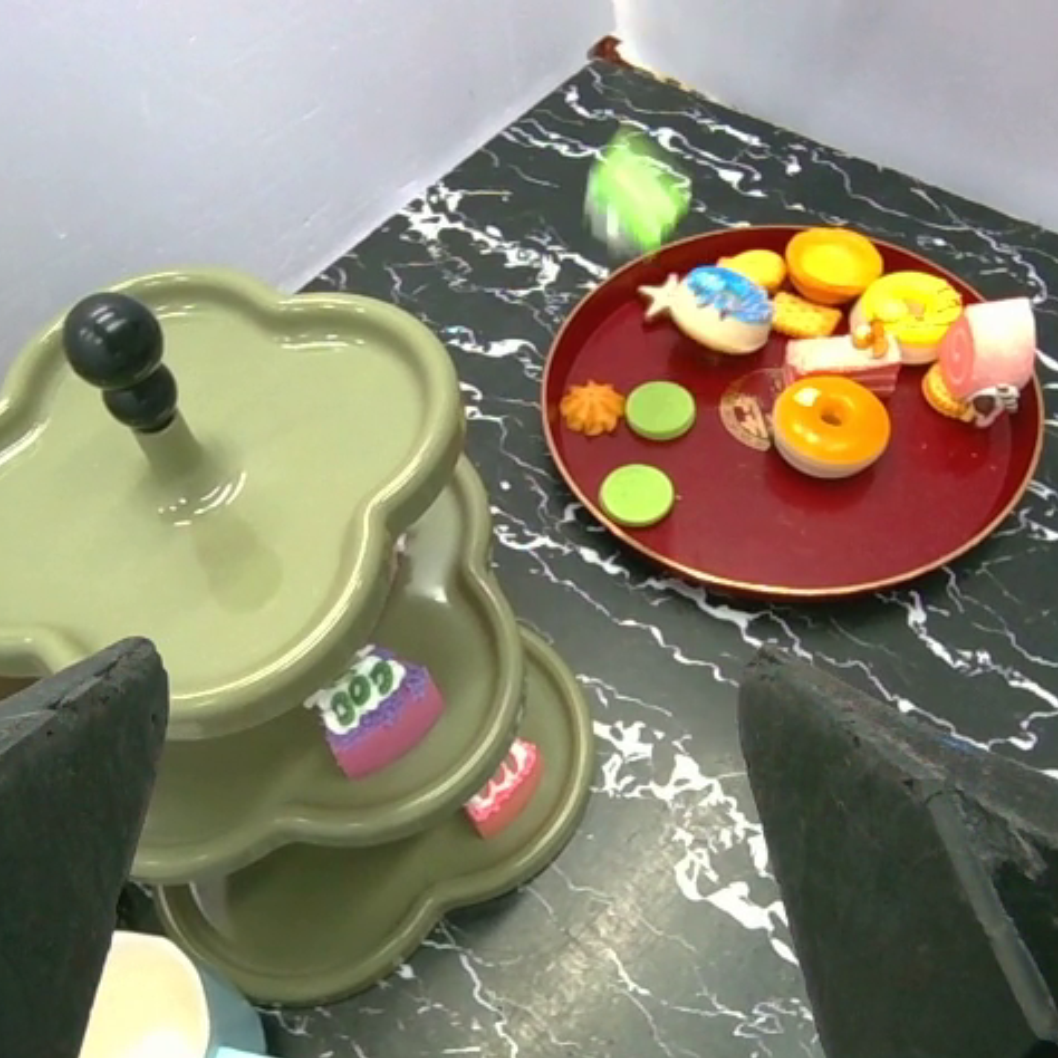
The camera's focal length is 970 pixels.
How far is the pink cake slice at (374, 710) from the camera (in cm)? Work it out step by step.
Physical size ≈ 4.7 cm
Edge pixels: (332, 752), (419, 666)
Size in pixels = √((419 − 332)² + (752 − 666)²) = 122 px
Distance from the camera = focal length × physical size / size in pixels = 970 × 4.7 / 122 = 37.4 cm
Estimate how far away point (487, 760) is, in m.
0.38
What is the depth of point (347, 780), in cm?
38.5
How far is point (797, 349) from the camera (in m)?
0.61
